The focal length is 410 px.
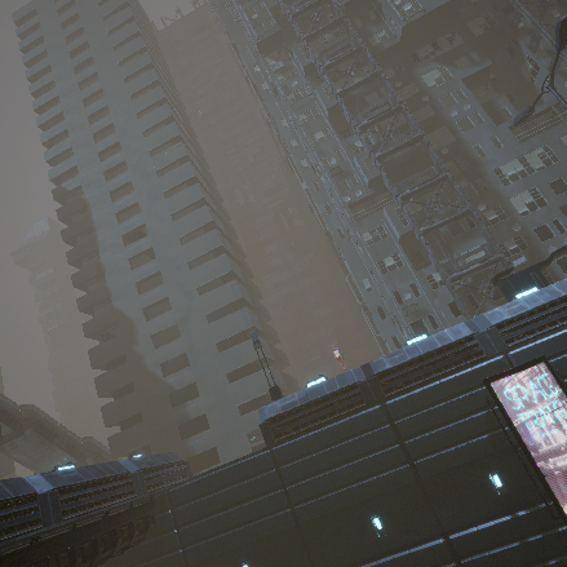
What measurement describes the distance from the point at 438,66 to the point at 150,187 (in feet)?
102

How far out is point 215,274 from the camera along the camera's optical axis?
40.0 metres

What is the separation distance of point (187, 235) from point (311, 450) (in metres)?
28.4

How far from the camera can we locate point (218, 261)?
40.3 metres

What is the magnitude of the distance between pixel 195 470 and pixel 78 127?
140ft

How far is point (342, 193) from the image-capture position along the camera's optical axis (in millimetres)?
39657

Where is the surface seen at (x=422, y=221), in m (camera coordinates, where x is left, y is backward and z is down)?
(-11.20, -34.62, -4.97)

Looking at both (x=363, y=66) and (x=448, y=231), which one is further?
(x=363, y=66)

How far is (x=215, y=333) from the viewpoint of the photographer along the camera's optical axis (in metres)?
38.1

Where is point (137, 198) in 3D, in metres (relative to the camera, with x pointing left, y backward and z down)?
(16.13, -44.84, -9.33)

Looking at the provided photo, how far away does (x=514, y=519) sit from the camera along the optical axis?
1753 cm

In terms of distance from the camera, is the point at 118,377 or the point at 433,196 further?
the point at 118,377

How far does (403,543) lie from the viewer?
1824cm

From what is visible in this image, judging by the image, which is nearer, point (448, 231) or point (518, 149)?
point (448, 231)

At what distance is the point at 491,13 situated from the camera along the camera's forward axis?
41867 mm

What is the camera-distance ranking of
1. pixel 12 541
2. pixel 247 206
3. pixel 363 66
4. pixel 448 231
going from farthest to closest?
pixel 247 206 → pixel 363 66 → pixel 448 231 → pixel 12 541

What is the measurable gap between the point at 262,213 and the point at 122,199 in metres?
36.2

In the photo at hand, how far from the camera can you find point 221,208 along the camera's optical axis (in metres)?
52.1

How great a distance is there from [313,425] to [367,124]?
93.0ft

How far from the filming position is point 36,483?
1468 cm

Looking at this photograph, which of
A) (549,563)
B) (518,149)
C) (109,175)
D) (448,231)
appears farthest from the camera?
(109,175)

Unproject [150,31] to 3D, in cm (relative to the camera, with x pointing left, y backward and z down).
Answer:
(2061, -6385, -3864)

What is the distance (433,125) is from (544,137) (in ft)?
29.3
